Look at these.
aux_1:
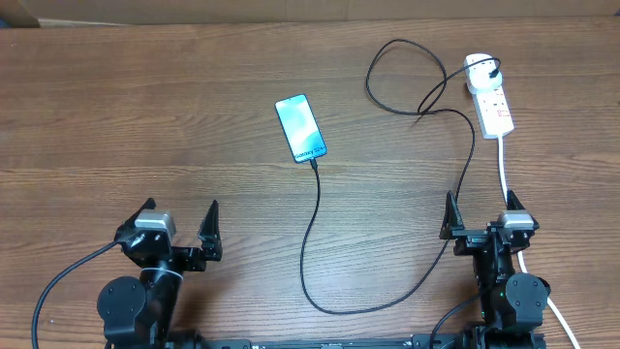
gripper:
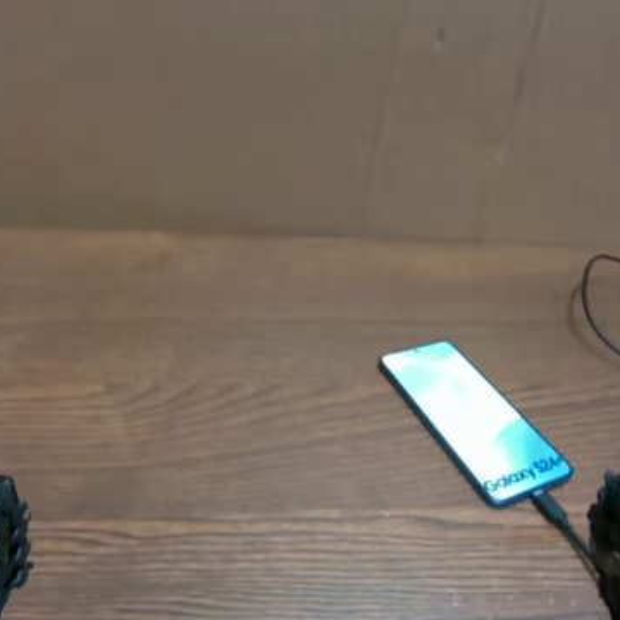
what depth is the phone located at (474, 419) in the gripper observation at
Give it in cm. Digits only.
43.0

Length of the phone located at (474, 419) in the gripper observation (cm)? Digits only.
15.6

